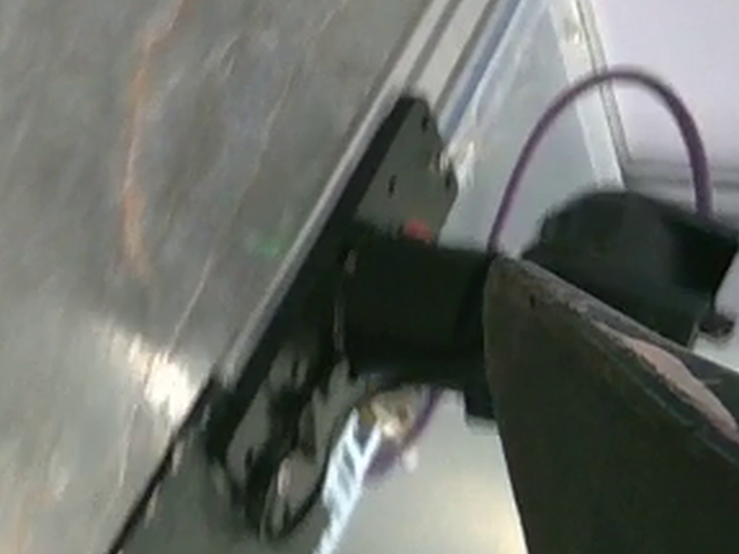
<question>From where this photo was taken, how far away is the spot at pixel x=189, y=127? Use centimeters.</question>
<answer>39</answer>
<question>Estimate the camera's range to the spot at pixel x=402, y=506. Use centimeters.</question>
<answer>57</answer>
<question>The spot at pixel x=328, y=287 is how far from the spot at pixel x=611, y=377? Use centimeters.</question>
<answer>35</answer>
<question>depth of the spot at pixel x=611, y=377
Use centimeters.</question>
<answer>11</answer>
<question>Of the spot at pixel x=328, y=287 and the spot at pixel x=426, y=408, which is a longer way from the camera?</question>
<answer>spot at pixel x=426, y=408</answer>
<question>Could you estimate how far the spot at pixel x=464, y=359 is from the camera? Use centimeters.</question>
<answer>44</answer>
